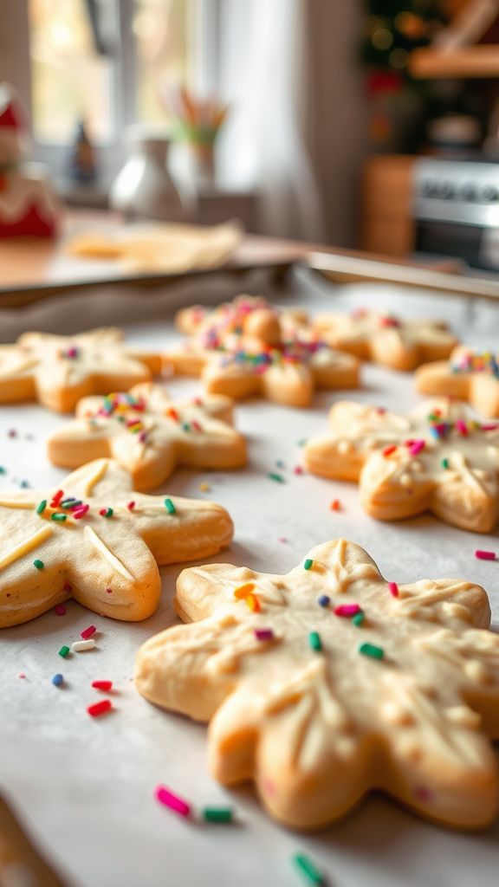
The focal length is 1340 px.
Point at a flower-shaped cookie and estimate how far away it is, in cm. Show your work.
Location: (150, 434)
Edge pixels: (52, 434), (243, 437)
Size in pixels = sqrt((243 - 52)^2 + (437 - 434)^2) = 191 px
Real size: about 7.3 cm
Distance = focal length * real size / size in pixels = 1340 * 7.3 / 191 = 51.2 cm
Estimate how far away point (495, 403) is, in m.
0.56
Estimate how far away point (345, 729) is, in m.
0.38
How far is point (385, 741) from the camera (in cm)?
38.0
